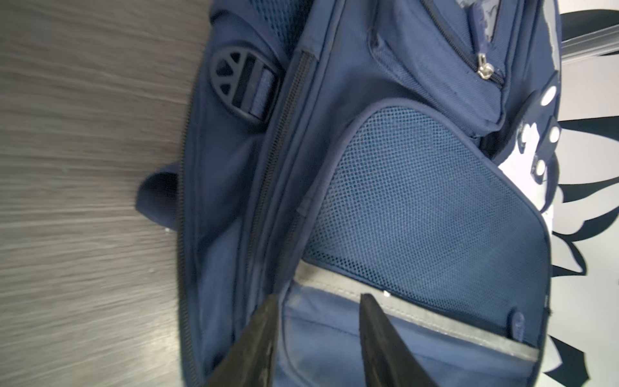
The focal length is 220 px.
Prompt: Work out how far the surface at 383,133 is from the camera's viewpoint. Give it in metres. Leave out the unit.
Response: 0.108

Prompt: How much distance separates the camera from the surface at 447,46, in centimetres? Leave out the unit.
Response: 13.8

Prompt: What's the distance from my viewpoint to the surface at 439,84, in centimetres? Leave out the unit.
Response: 14.1

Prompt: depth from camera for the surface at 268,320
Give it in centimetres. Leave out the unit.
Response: 7.6

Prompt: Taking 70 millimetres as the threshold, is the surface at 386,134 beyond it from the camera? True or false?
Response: true

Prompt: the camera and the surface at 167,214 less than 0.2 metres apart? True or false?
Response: true

